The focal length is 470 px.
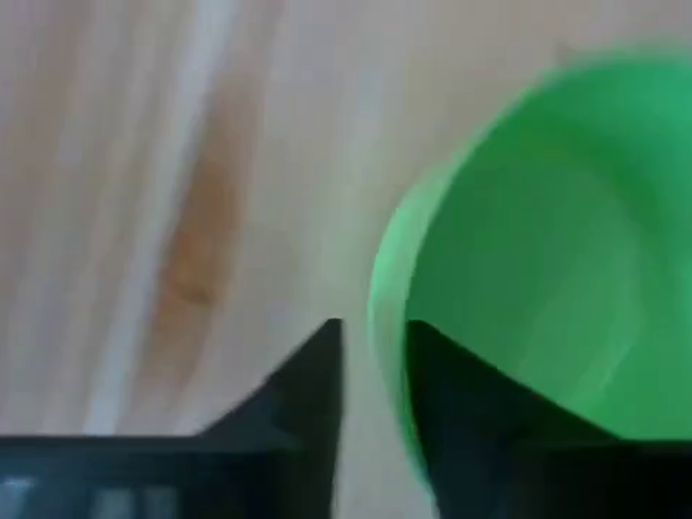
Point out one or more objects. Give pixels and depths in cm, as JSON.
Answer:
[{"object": "bowl", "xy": [596, 260], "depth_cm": 14.8}]

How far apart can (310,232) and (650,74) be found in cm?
9.1

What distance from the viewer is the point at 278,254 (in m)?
0.114

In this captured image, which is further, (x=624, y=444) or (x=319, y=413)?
(x=319, y=413)

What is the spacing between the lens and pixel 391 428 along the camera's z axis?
0.425ft

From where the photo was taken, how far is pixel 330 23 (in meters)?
0.109

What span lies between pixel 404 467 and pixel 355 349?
40mm

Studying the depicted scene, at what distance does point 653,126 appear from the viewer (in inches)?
4.94

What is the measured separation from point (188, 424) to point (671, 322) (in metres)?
0.146

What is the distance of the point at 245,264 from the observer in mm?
112

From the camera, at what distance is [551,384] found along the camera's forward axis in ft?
0.476

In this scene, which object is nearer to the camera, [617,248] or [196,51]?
[196,51]

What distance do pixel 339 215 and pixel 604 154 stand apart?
8.2 centimetres

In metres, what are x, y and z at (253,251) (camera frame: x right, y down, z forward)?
(-0.022, -0.002, 0.112)

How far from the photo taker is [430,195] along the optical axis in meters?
0.121

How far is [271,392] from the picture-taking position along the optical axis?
0.068 m

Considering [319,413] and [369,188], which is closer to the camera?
[319,413]

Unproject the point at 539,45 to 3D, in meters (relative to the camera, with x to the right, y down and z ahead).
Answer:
(0.052, -0.057, 0.125)
